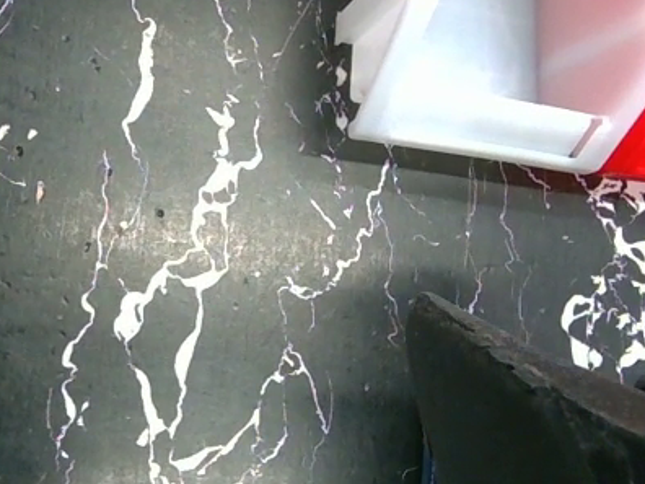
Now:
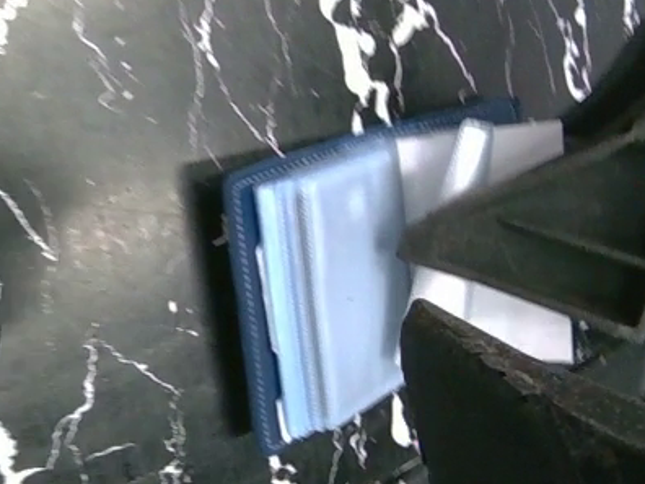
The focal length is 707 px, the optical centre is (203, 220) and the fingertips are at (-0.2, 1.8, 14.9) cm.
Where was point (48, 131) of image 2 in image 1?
[348, 344]
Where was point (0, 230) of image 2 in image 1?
[299, 399]
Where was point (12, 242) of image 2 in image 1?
[304, 410]
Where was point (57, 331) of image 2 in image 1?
out of view
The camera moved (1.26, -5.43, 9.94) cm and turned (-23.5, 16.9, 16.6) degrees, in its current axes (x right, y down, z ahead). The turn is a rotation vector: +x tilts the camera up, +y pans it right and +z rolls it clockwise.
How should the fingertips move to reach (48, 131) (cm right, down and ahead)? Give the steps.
In image 1: (348, 344)
Lens distortion: small
Corrected for the turn = (348, 344) rotated by (23.5, -16.9, -16.6) degrees = (125, 35)
Parallax in y = 35 - 131 = -96 px
Pixels from centre = 35 - 220 = -185 px
Depth = (focal length * move down - pixels from centre * move ahead) / parallax = (707 * (-5.43) - (-185) * 9.94) / (-96) = (-3839.01 - (-1838.9)) / (-96) = -2000.11 / (-96) = 20.8 cm
Right of the camera = (x - centre x) * depth / focal length = (48 - 203) * 20.8 / 707 = -4.6 cm
Down from the camera = (y - centre y) * depth / focal length = (131 - 220) * 20.8 / 707 = -2.6 cm
Offset = (right, down, depth) - fingertips = (-4.6, -2.6, 20.8) - (-0.2, 1.8, 14.9) = (-4.4, -4.4, 5.9) cm
Would closing now pinch that exact spot? no
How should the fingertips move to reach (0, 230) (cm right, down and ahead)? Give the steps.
In image 1: (299, 399)
Lens distortion: small
Corrected for the turn = (299, 399) rotated by (23.5, -16.9, -16.6) degrees = (93, 102)
Parallax in y = 102 - 230 = -128 px
Pixels from centre = 102 - 220 = -118 px
Depth = (focal length * move down - pixels from centre * move ahead) / parallax = (707 * (-5.43) - (-118) * 9.94) / (-128) = (-3839.01 - (-1172.92)) / (-128) = -2666.09 / (-128) = 20.8 cm
Right of the camera = (x - centre x) * depth / focal length = (0 - 203) * 20.8 / 707 = -6.0 cm
Down from the camera = (y - centre y) * depth / focal length = (230 - 220) * 20.8 / 707 = 0.3 cm
Offset = (right, down, depth) - fingertips = (-6.0, 0.3, 20.8) - (-0.2, 1.8, 14.9) = (-5.8, -1.5, 5.9) cm
Would closing now pinch that exact spot? no
